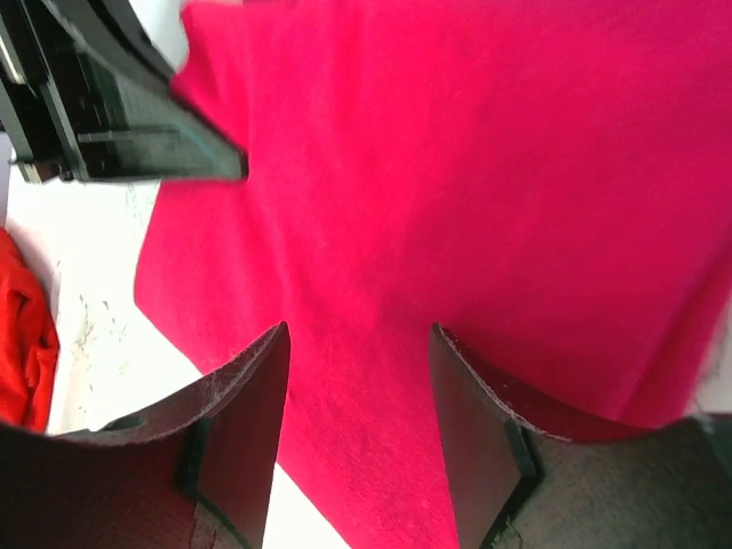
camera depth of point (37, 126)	207 millimeters
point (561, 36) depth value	133 millimeters
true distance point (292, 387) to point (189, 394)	119 millimeters
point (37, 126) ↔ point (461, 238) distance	202 millimeters
